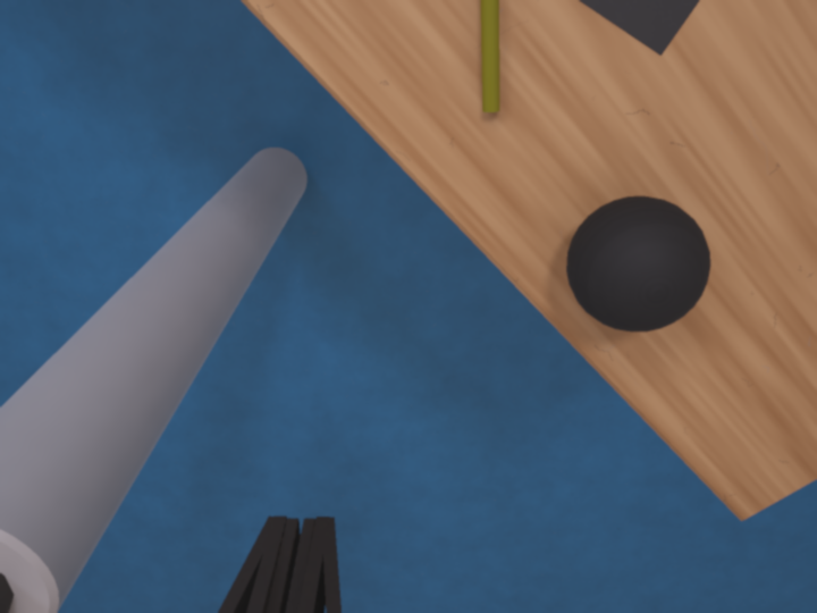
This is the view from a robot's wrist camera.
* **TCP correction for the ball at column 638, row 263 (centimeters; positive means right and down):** (9.1, -1.6)
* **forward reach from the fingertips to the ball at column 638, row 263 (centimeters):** 9.4
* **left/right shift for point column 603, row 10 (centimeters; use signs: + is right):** 8.3
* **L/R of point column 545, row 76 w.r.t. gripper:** right
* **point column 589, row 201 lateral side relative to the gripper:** right
